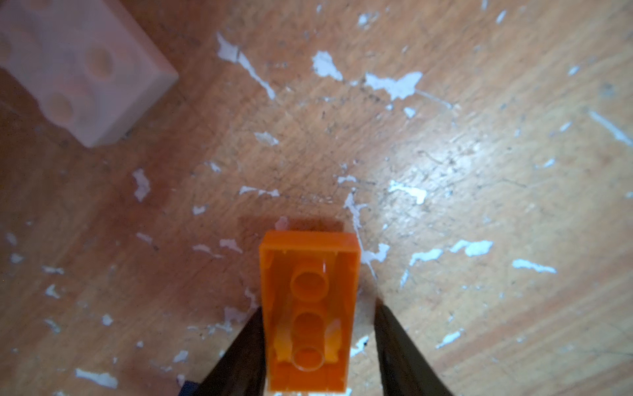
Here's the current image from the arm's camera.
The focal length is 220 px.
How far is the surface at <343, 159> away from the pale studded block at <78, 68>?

Estimated: 0.075 meters.

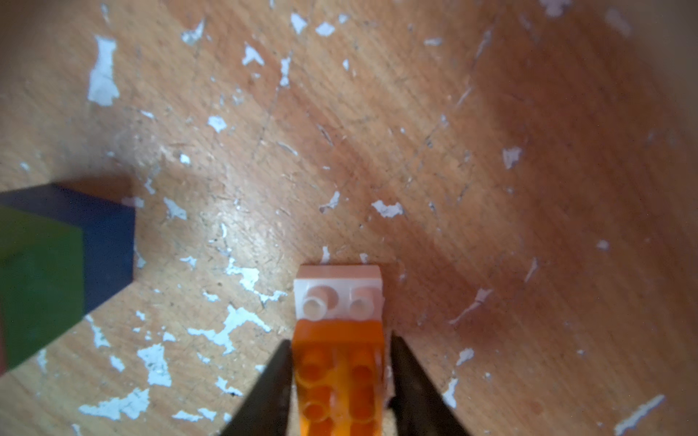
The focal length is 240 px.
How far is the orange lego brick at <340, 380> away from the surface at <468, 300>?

Estimated: 0.058 meters.

